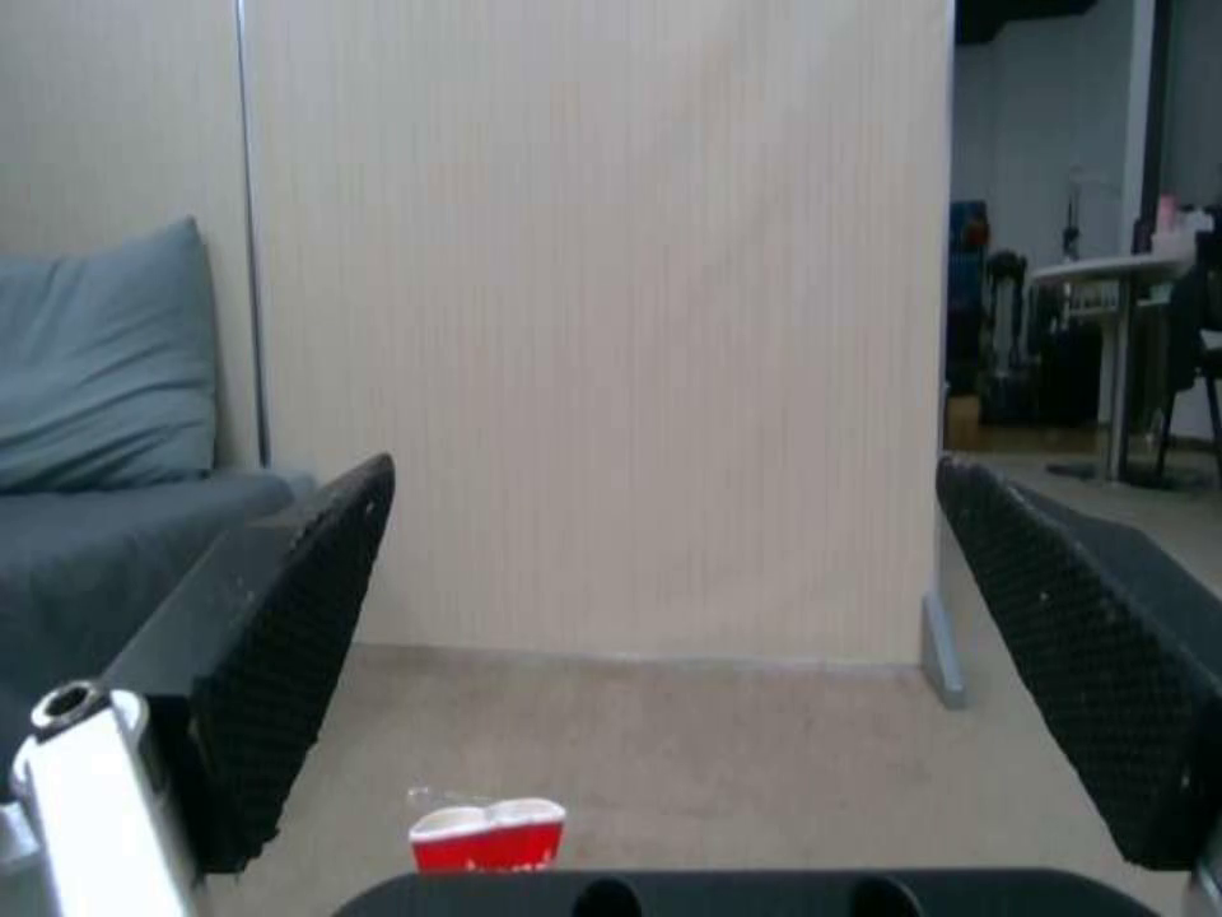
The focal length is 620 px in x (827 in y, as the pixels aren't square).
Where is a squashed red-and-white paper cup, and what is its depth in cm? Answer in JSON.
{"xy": [511, 836], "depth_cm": 58.3}
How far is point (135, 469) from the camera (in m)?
1.064
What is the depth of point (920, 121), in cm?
106.2
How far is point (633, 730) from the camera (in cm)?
101.3
